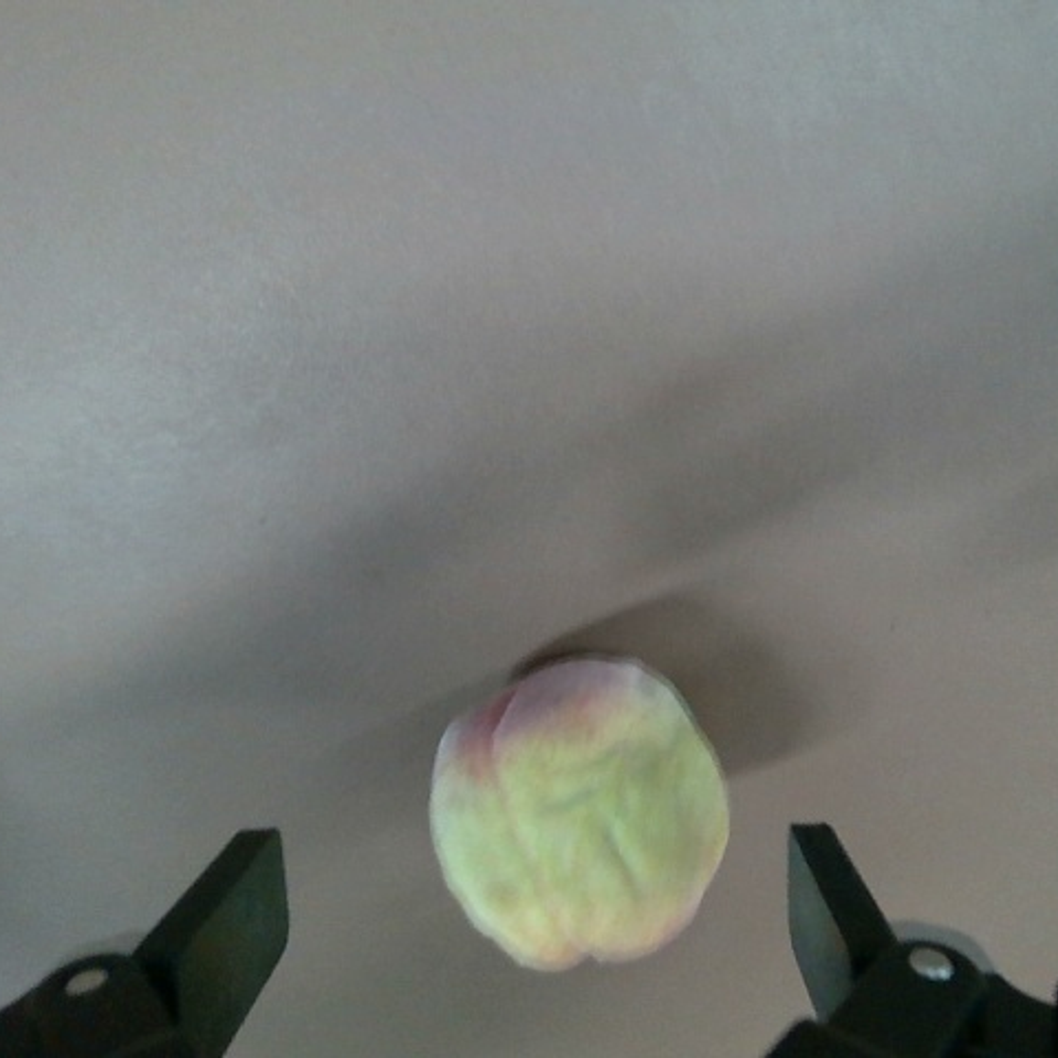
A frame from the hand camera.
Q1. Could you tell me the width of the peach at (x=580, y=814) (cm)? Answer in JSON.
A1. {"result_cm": 7.2}

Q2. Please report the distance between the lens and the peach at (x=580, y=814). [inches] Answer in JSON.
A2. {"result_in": 8.0}

